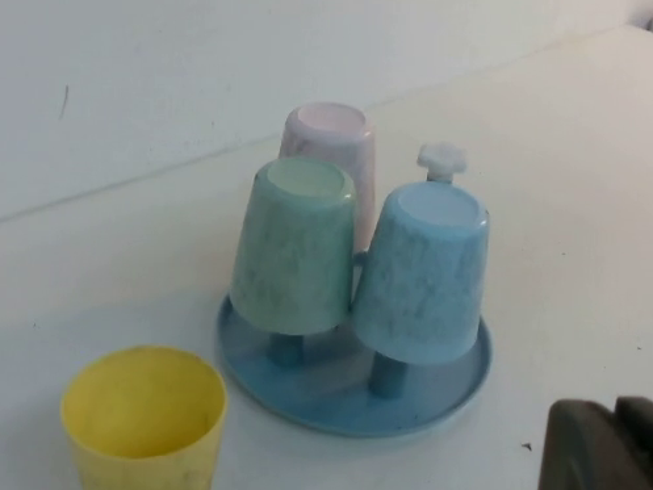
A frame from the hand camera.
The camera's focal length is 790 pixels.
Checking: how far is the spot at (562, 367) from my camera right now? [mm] About 549mm
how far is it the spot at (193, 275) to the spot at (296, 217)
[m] About 0.188m
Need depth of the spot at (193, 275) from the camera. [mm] About 595mm
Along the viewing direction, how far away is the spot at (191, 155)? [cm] About 73.1cm
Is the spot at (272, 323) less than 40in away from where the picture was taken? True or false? True
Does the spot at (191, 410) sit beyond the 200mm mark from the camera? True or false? True
